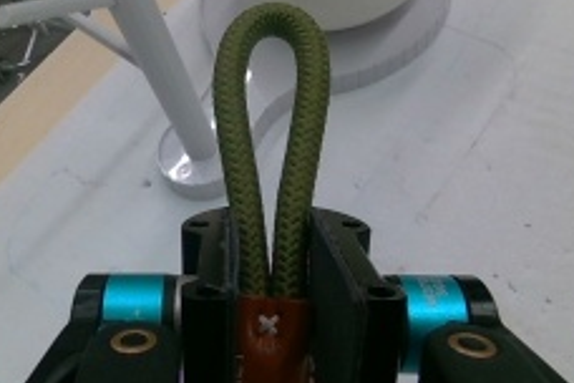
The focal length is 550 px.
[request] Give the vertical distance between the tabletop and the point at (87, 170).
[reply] roughly 0.0 cm
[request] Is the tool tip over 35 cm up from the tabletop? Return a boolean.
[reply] false
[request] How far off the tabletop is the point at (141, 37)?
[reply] roughly 11.0 cm
